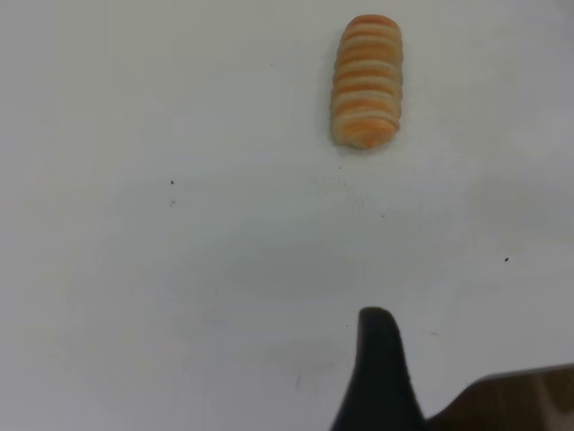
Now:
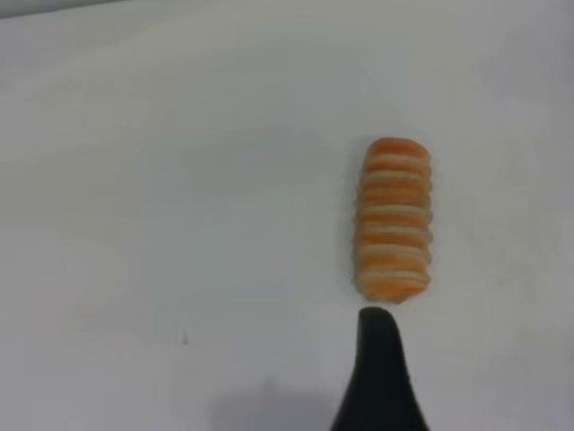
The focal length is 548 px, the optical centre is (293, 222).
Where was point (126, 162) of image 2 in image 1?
[124, 44]
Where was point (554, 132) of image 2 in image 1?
[516, 24]
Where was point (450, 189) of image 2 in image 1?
[421, 67]
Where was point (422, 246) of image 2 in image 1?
[393, 94]
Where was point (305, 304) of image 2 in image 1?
[284, 155]
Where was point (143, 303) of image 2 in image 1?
[132, 152]
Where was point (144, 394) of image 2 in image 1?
[129, 224]
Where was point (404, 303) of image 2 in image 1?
[377, 154]
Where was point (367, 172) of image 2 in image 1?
[343, 44]
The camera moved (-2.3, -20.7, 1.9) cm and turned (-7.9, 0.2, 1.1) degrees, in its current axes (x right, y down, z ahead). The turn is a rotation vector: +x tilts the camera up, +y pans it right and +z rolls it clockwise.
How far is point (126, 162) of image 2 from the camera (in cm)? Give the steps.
Match in image 1: (124, 44)
Lens distortion: small
With the camera's turn undone = (124, 44) rotated by (7.9, -0.2, -1.1) degrees = (108, -41)
Disparity in y = -41 - 162 = -203 px
Pixels from centre = -41 - 222 = -263 px
Depth = (focal length * move down - pixels from centre * move ahead) / disparity = (548 * (-20.7) - (-263) * 1.9) / (-203) = (-11343.6 - (-499.7)) / (-203) = -10843.9 / (-203) = 53.4 cm
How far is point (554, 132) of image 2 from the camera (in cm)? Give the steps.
Match in image 1: (516, 24)
Lens distortion: small
With the camera's turn undone = (516, 24) rotated by (7.9, -0.2, -1.1) degrees = (523, -71)
Disparity in y = -71 - 132 = -203 px
Pixels from centre = -71 - 222 = -293 px
Depth = (focal length * move down - pixels from centre * move ahead) / disparity = (548 * (-20.7) - (-293) * 1.9) / (-203) = (-11343.6 - (-556.7)) / (-203) = -10786.9 / (-203) = 53.1 cm
